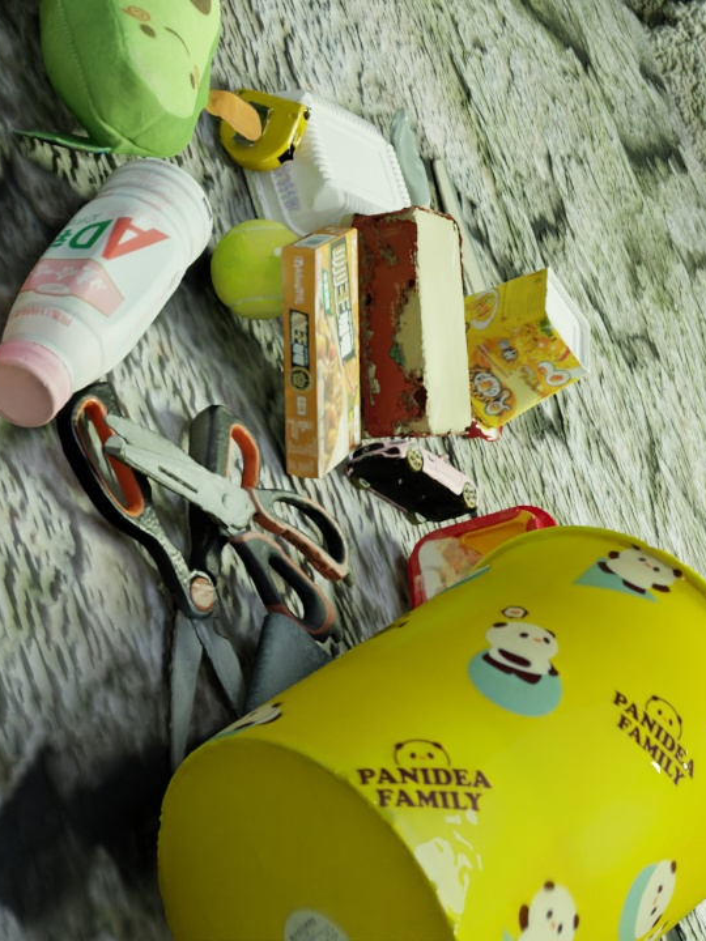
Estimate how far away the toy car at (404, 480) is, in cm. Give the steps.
Opposite edges: (360, 444), (472, 515)
Physical span ~ 9.7 cm
Span in pixels = sqrt((472 - 360)**2 + (515 - 444)**2) = 133 px
Focal length ~ 1200 px
Distance = focal length * physical span / span in pixels = 1200 * 9.7 / 133 = 87.5 cm
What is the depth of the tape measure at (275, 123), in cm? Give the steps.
Opposite edges: (221, 119), (298, 145)
Physical span ~ 5.9 cm
Span in pixels = sqrt((298 - 221)**2 + (145 - 119)**2) = 81 px
Distance = focal length * physical span / span in pixels = 1200 * 5.9 / 81 = 87.4 cm
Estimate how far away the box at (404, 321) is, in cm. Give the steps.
Opposite edges: (406, 207), (418, 437)
Physical span ~ 17.1 cm
Span in pixels = sqrt((418 - 406)**2 + (437 - 207)**2) = 230 px
Distance = focal length * physical span / span in pixels = 1200 * 17.1 / 230 = 89.2 cm
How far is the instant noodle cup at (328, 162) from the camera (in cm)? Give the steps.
Opposite edges: (245, 174), (402, 174)
Physical span ~ 12.5 cm
Span in pixels = 402 - 245 = 157 px
Distance = focal length * physical span / span in pixels = 1200 * 12.5 / 157 = 95.5 cm
